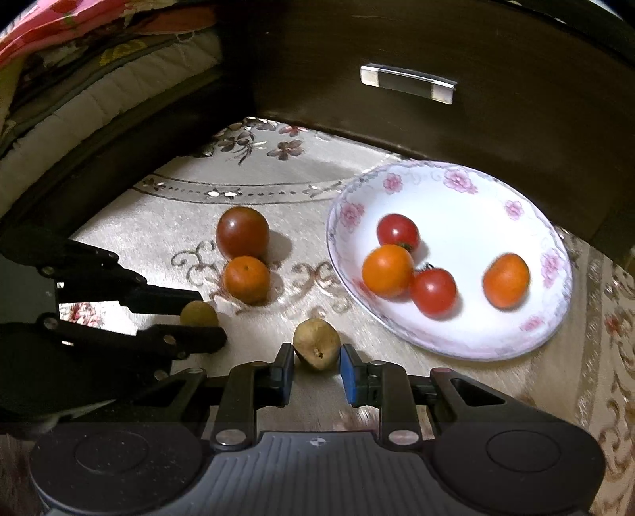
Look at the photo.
### Is the metal handle to the left or right of the dark red tomato at column 242, row 232 in the image?
right

### Is the orange at column 246, row 279 too wide to fit between gripper fingers opened all the way to 0.016 metres?
yes

### Horizontally in the photo, is the path from the metal handle to the orange at column 246, row 279 to the right or to the left?
left

### Versus the white flowered plate at column 468, row 187, is the orange at column 246, row 279 further right or further left in the image?
left

### Moving the metal handle toward the small brown fruit at column 199, row 314: is that a move to the left or to the right in this view?
left

### Please state whether the small brown fruit at column 199, row 314 is down or up from the metal handle in the image frame.
down

